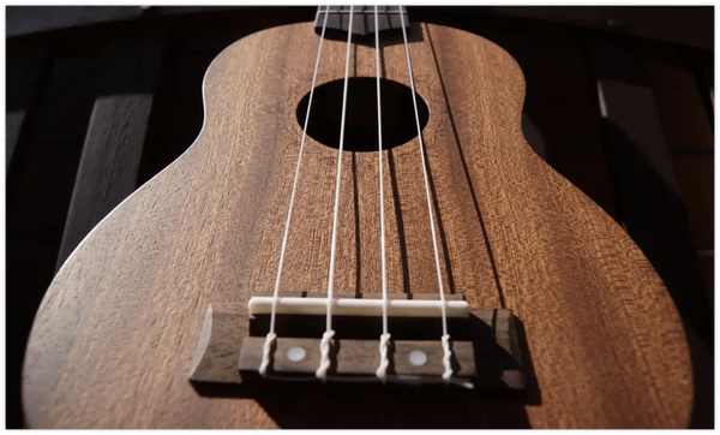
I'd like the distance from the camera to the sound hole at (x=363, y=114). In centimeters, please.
31.8cm
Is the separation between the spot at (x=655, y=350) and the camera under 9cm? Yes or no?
no
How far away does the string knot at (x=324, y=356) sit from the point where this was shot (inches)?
7.5in
